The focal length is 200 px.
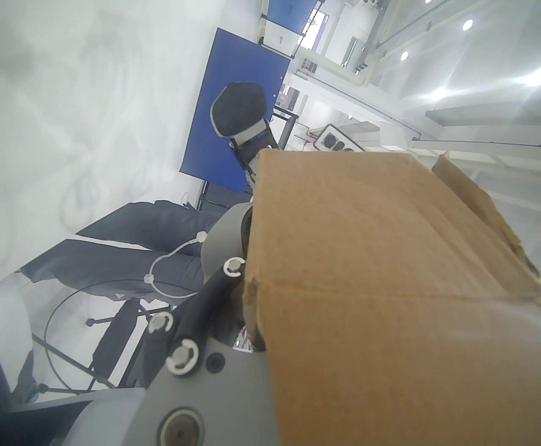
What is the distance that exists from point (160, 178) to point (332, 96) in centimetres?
565.1

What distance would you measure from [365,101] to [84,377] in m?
6.537

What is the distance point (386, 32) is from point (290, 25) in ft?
8.307

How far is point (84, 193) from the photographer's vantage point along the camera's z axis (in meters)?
0.214

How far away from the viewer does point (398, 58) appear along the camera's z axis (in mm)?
4614

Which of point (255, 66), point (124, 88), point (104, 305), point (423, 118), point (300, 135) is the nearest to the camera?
point (124, 88)

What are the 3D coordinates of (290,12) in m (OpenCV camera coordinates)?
(0.521, -3.902, 3.509)

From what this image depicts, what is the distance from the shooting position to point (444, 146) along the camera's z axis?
4.179m

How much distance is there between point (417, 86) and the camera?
4.407 m

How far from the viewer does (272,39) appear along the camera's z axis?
432.9cm

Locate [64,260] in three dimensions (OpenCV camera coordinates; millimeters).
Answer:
(-725, 138, 698)

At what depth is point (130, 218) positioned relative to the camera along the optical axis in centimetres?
83.0

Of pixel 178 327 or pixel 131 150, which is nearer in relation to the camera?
pixel 178 327

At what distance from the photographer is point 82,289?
698 millimetres

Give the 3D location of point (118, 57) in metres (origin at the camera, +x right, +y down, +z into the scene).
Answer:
(-0.148, -0.170, 0.193)

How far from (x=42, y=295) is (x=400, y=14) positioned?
7.379m

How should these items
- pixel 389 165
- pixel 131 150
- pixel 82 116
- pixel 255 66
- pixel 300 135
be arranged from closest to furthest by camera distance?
pixel 389 165, pixel 82 116, pixel 131 150, pixel 255 66, pixel 300 135

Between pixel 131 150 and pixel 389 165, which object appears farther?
pixel 131 150

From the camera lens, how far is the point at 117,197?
28.5 cm

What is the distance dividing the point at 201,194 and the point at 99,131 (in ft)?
13.016

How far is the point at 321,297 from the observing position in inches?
2.37

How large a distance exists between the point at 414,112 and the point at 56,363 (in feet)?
23.394

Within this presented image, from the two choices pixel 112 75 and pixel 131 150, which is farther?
pixel 131 150
